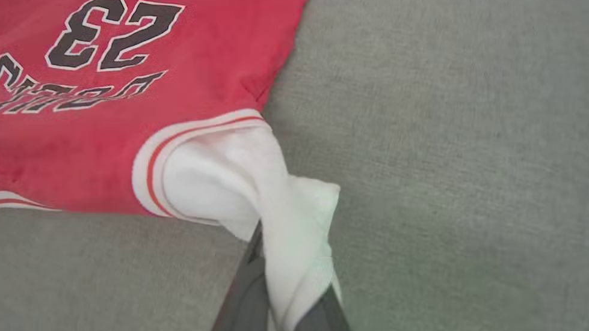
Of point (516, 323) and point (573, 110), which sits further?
point (573, 110)

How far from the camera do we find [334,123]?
0.645ft

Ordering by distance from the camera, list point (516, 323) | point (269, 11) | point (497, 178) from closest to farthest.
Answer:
1. point (516, 323)
2. point (497, 178)
3. point (269, 11)

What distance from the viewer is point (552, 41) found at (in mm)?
209

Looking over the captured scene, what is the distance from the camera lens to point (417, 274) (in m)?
0.163

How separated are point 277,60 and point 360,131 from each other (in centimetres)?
7.6

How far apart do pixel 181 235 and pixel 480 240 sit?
0.171 meters

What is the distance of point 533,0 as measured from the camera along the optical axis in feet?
0.740

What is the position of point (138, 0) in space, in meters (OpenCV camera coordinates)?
(-0.124, -0.131, 0.225)

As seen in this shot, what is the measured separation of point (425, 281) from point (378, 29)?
17.3 cm

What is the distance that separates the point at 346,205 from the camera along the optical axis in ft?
0.582

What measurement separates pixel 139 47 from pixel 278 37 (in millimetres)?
101

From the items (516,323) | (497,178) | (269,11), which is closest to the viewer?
(516,323)

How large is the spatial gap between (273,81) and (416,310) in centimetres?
16.4

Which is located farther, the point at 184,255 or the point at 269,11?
the point at 269,11

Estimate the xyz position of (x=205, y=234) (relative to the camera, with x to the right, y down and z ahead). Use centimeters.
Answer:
(-5.5, 4.3, 18.2)

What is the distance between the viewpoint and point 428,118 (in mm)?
193

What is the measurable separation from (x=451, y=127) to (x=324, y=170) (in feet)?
0.269

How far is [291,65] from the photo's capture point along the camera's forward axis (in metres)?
0.217

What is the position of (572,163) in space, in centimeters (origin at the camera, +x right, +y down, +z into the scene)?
(15.7, -0.1, 17.6)

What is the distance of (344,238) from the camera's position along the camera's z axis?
0.172m

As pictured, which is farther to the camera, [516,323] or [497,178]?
[497,178]

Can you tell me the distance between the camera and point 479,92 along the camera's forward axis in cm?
19.7
